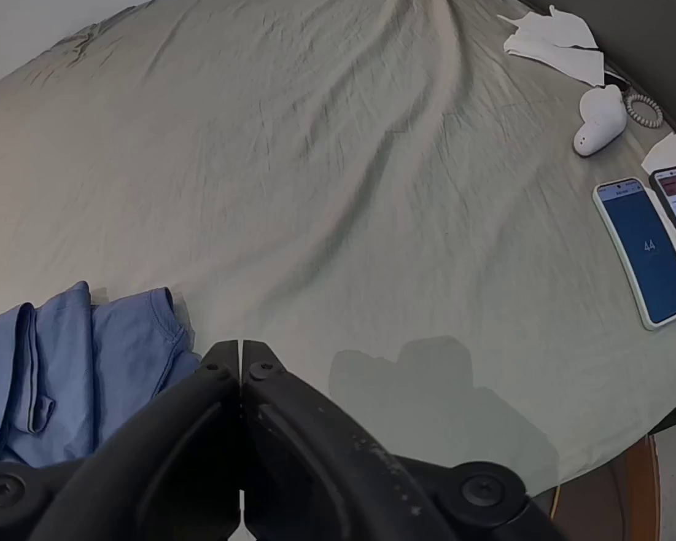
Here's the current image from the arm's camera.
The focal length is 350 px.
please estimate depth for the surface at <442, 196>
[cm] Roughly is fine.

Approximately 32cm

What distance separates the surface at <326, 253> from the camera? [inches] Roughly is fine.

Approximately 12in

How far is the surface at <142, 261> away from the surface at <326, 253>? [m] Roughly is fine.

Approximately 0.19m

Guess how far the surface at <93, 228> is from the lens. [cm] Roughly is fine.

Approximately 36cm

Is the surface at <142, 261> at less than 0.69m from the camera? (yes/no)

Yes

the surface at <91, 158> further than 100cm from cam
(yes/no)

No

